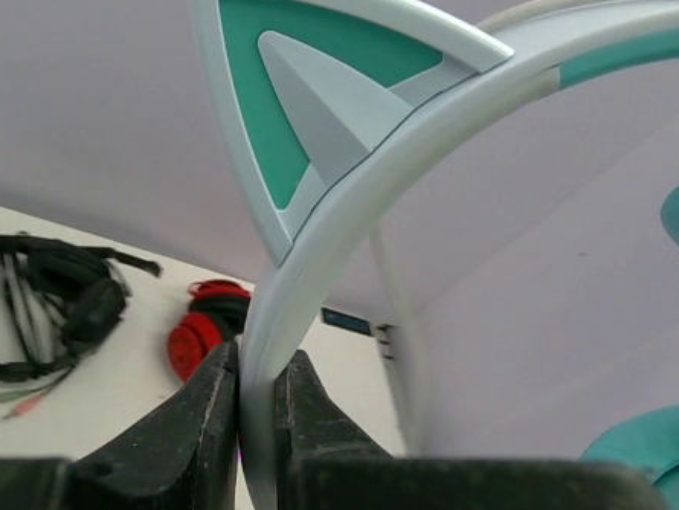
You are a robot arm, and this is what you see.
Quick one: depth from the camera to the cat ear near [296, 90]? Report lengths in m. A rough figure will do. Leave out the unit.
0.11
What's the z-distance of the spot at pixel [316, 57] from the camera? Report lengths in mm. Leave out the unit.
104
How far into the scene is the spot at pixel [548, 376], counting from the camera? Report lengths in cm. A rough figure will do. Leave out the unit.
82
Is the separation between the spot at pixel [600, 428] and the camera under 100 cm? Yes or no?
Yes
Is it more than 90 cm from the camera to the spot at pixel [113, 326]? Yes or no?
No
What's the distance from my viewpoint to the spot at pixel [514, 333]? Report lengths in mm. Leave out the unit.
882
